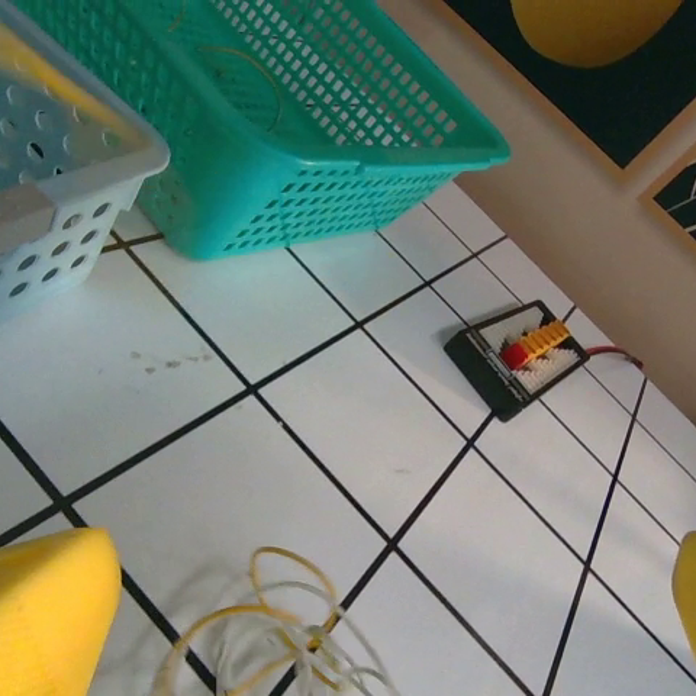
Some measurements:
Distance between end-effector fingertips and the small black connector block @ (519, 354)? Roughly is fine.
13 inches, roughly.
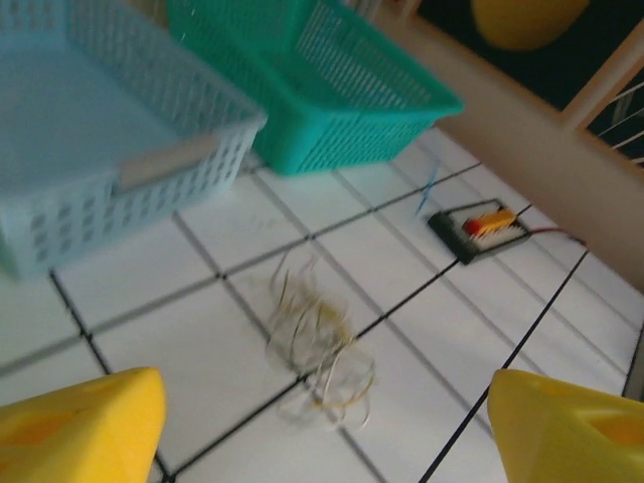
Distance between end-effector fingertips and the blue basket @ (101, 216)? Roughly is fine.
9 inches, roughly.
